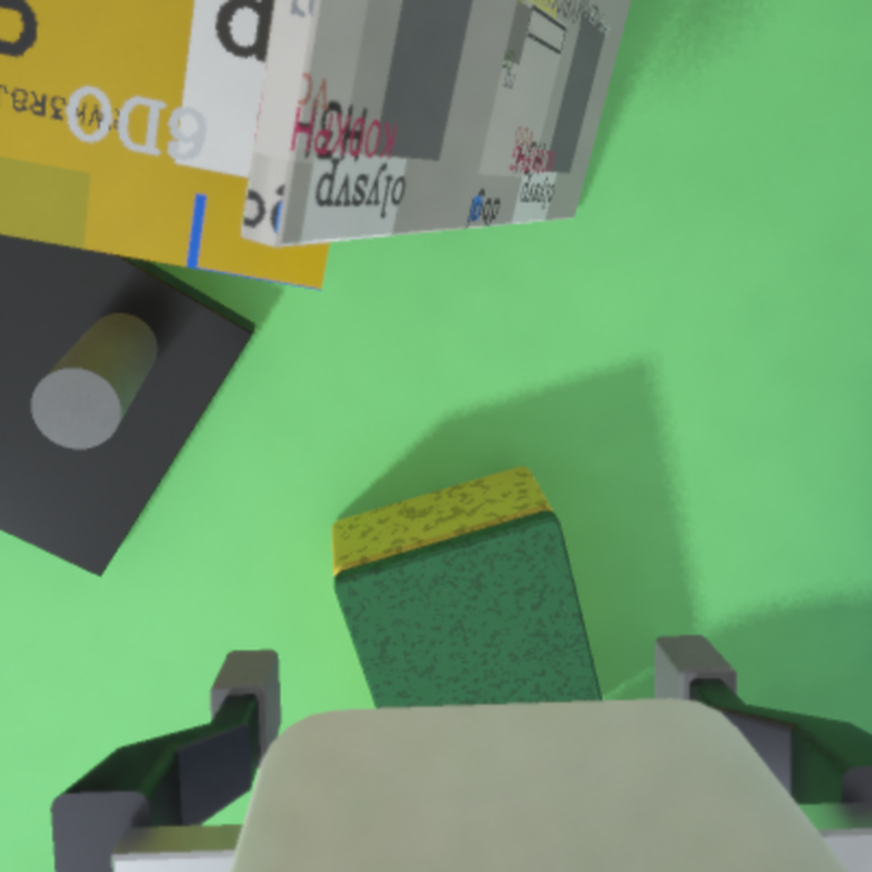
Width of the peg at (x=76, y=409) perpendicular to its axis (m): 0.018 m
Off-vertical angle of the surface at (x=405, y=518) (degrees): 0°
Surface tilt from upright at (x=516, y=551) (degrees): 90°
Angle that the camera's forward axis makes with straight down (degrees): 24°
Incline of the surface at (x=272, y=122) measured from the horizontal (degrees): 31°
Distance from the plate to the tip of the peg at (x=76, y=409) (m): 0.046 m
